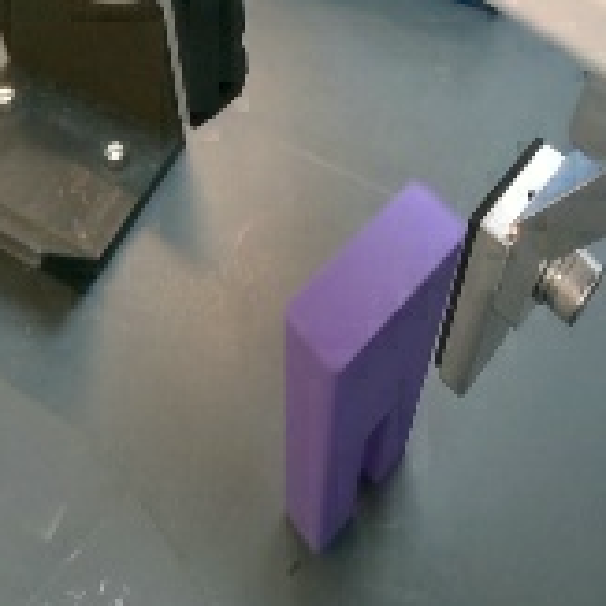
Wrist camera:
### i need the depth for the surface at <239, 210>
[inches] No need to be exact. Tell me briefly.
12 inches.

### Judge whether the surface at <544, 395> lies more than 6 inches away from the camera.
Yes

### Is the surface at <187, 589> nearer to the camera than the surface at <198, 258>, or the other way round? Answer in a sentence.
I'd say the surface at <187, 589>.

### Find out if the surface at <570, 217> is farther than 2 inches from the camera
Yes

